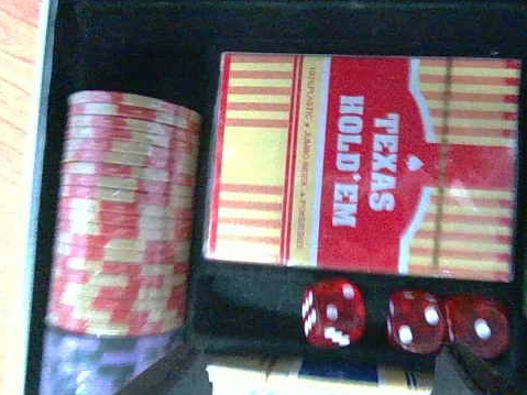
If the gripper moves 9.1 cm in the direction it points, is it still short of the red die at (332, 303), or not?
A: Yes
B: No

B

